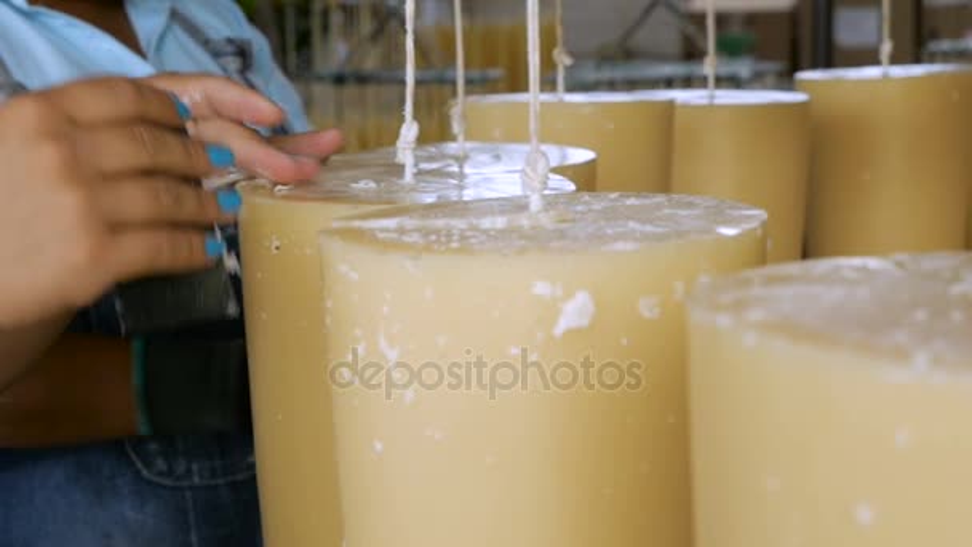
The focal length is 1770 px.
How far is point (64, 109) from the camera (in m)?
0.85
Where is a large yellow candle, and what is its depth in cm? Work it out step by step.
Position in the image: (486, 159)
Opposite edges: (336, 155), (595, 162)
Apparent size = sqrt((595 - 336)**2 + (162 - 155)**2) = 259 px
Actual size ~ 14.5 cm
Distance from the camera = focal length * actual size / apparent size = 1770 * 14.5 / 259 = 99.1 cm
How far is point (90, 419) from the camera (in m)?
1.24
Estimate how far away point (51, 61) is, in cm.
127.3
